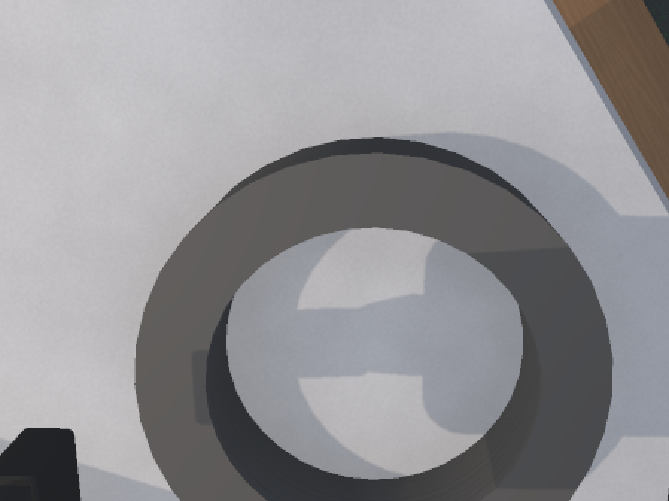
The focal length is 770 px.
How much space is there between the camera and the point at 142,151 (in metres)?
0.188

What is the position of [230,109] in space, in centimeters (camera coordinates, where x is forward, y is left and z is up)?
(18.4, 2.5, 3.3)

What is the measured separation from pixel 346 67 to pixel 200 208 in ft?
0.161

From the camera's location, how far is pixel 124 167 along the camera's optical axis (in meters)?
0.189

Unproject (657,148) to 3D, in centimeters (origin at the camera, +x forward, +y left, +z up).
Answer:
(99.5, -42.6, 13.5)

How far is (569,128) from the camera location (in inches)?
7.07

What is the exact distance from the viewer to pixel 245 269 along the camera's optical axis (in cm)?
16.9

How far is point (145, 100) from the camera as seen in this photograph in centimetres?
18.4

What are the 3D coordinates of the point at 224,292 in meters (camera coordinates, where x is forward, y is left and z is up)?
(0.171, 0.024, -0.009)

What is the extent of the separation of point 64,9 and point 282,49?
50mm

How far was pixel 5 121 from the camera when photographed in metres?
0.188

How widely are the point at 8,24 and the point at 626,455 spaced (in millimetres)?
187

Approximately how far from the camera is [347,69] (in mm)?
179

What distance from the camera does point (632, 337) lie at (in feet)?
0.633

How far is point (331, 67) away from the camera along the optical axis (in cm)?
17.9
